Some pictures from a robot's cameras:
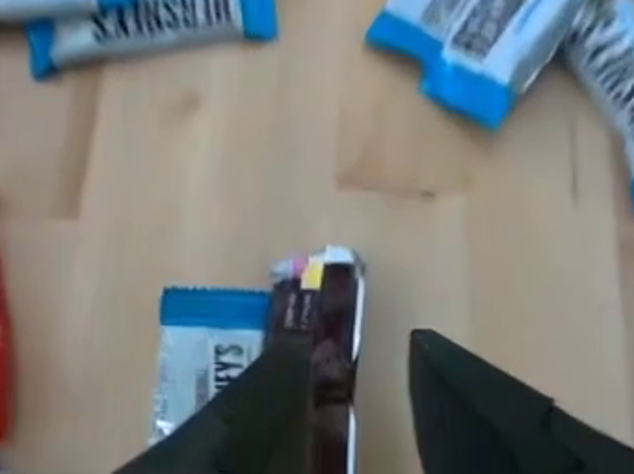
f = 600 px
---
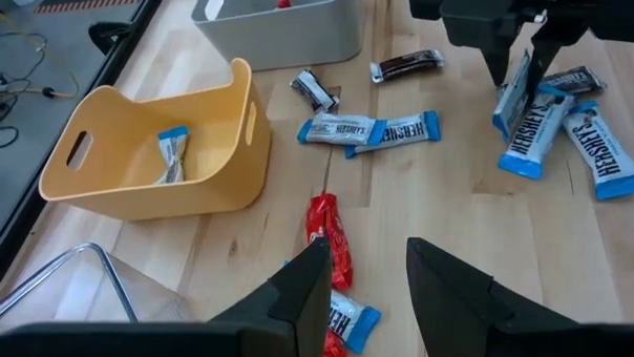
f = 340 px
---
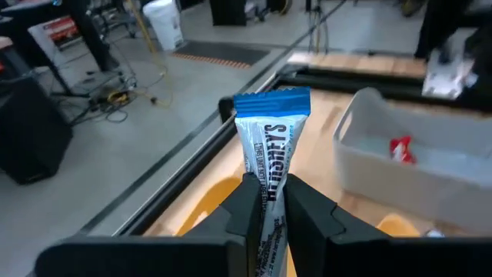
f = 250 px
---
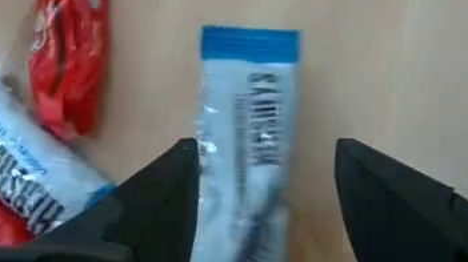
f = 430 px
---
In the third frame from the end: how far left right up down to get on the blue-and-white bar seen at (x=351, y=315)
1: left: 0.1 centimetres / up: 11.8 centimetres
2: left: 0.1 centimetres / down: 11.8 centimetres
2
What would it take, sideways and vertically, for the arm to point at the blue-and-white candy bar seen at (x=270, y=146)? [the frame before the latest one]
Left: 0.1 centimetres / up: 1.9 centimetres
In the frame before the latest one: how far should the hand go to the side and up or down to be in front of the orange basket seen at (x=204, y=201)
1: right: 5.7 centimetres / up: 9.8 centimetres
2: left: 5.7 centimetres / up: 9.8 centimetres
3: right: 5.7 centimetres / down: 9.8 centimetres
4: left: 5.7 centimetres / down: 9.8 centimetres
4
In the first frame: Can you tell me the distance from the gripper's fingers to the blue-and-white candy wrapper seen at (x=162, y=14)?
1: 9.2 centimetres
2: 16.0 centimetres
2
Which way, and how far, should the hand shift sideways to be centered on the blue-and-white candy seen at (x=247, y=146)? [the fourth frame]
Left: 0.5 centimetres
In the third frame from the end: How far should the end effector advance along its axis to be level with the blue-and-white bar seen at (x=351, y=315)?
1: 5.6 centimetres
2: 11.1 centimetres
2
